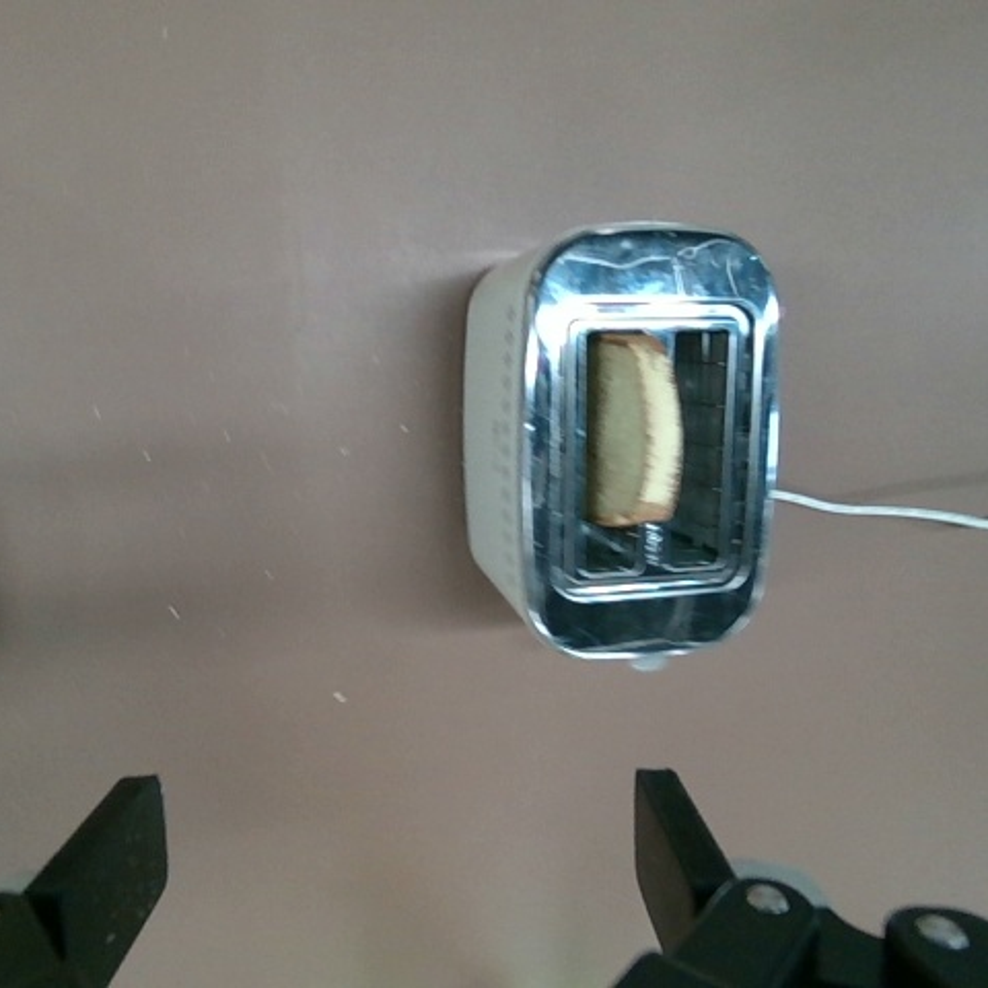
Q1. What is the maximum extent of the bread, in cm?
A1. 10.3 centimetres

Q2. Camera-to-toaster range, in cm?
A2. 48.4 centimetres

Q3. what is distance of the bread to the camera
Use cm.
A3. 42.1 centimetres

